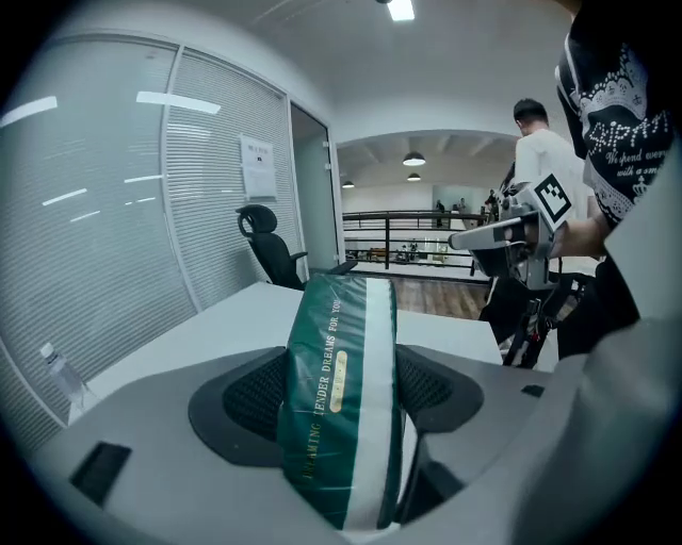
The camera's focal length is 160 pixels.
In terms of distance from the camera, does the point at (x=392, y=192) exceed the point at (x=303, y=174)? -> Yes.
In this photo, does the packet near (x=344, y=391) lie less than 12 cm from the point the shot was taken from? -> Yes.
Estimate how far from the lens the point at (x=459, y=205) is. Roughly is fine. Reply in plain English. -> The camera is 357 cm from the point at (x=459, y=205).
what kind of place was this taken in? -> An indoor office with a railed upper floor
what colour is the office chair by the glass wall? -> The office chair is black.
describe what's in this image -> A fisheye wrist view of a gripper holding a green and white packet over a white table, with a plastic bottle at left, a black office chair and glass partition behind, and people on the right, one with a handheld device carrying a square marker.
